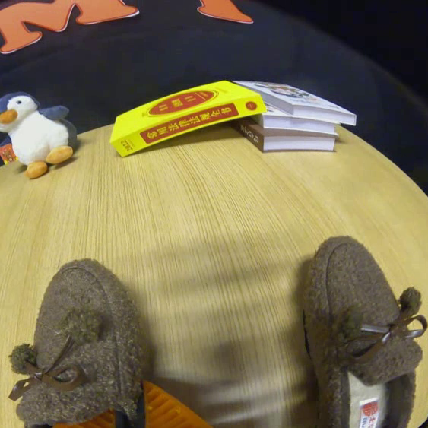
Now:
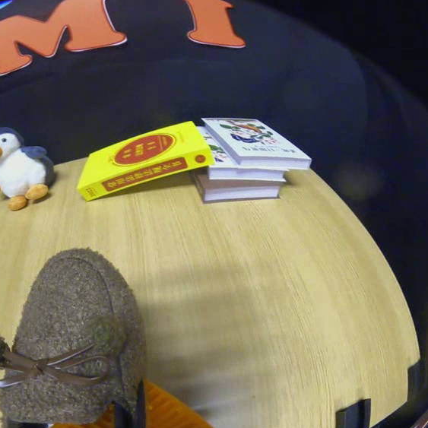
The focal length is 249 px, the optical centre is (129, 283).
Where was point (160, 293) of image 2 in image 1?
[245, 247]
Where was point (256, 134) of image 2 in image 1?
[294, 93]
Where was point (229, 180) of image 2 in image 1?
[284, 130]
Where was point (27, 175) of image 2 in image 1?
[47, 137]
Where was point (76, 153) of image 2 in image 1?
[98, 122]
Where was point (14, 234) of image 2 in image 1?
[35, 201]
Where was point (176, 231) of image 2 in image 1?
[243, 178]
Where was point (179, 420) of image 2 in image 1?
on the gripper
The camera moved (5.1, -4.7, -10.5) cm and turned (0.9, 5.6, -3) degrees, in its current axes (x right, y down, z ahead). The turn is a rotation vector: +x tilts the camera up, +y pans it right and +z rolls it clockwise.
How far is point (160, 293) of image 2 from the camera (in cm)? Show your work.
Match in image 1: (245, 247)
Lens distortion: too large to triangulate
Depth ≈ 33.9 cm
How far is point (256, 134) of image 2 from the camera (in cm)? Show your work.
Match in image 1: (294, 93)
Lens distortion: too large to triangulate
Depth ≈ 39.9 cm
